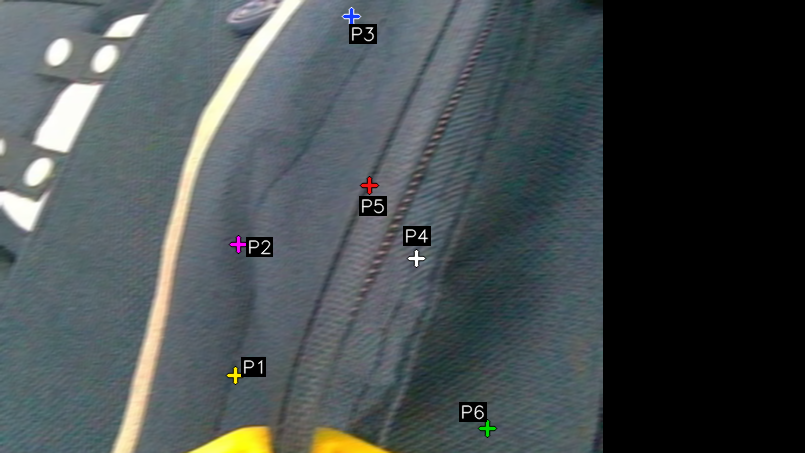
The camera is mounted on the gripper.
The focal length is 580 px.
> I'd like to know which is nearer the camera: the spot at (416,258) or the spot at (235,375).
the spot at (416,258)
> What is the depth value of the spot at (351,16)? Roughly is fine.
5 in
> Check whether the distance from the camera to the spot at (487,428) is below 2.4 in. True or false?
false
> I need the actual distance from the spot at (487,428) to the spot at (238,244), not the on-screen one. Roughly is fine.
2 in
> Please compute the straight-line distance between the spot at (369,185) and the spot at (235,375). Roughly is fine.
2 in
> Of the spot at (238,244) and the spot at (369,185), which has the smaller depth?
the spot at (369,185)
